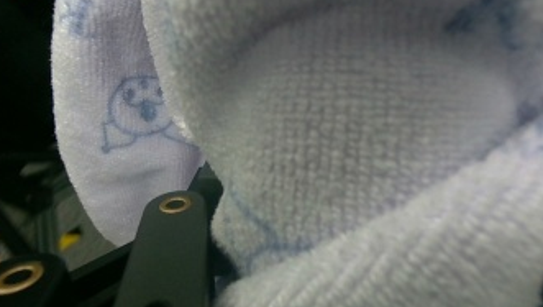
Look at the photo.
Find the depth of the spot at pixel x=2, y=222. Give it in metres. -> 1.109 metres.
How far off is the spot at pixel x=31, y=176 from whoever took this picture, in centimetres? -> Estimated at 126.9 centimetres.
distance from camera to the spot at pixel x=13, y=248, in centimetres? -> 111.0 centimetres, roughly.
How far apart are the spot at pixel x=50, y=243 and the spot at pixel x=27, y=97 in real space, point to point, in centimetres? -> The distance is about 50.8 centimetres.
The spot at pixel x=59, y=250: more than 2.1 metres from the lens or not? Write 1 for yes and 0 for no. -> 0
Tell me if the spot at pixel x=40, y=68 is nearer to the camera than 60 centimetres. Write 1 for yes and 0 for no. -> 0
